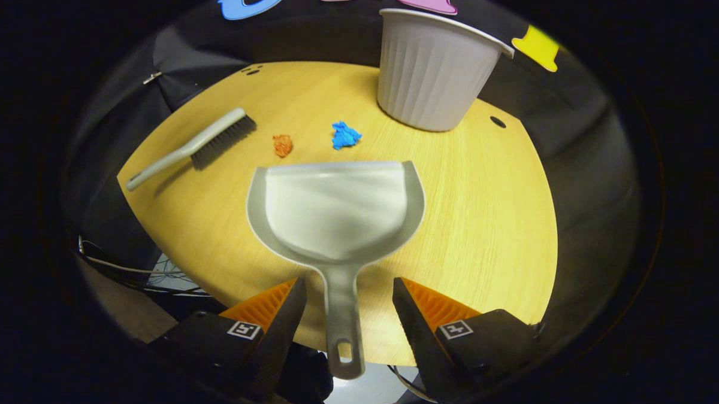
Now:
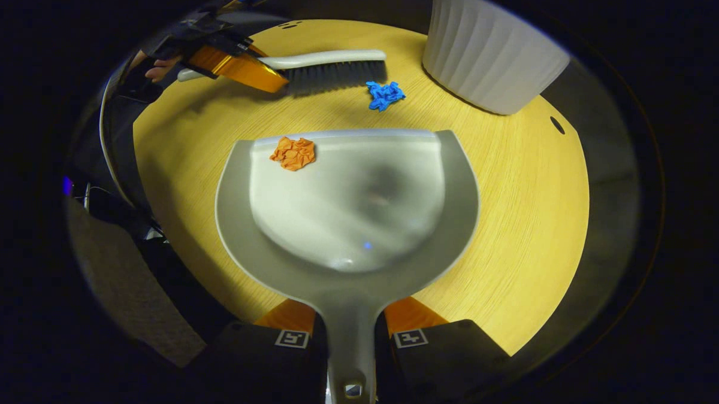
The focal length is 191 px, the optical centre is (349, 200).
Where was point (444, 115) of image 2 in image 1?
[401, 144]
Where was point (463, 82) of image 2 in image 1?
[412, 111]
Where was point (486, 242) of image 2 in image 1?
[459, 225]
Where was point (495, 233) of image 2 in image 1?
[464, 218]
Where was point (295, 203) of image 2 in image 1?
[312, 225]
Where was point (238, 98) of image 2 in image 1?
[232, 146]
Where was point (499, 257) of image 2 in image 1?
[474, 234]
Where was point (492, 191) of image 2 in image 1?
[452, 190]
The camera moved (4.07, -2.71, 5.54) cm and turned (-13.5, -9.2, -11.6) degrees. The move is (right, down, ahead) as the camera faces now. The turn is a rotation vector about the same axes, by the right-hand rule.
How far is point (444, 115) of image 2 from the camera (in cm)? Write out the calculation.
In image 1: (401, 144)
Lens distortion: too large to triangulate
Depth by eye ≈ 19.7 cm
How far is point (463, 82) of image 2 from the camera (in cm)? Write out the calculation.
In image 1: (412, 111)
Lens distortion: too large to triangulate
Depth by eye ≈ 15.8 cm
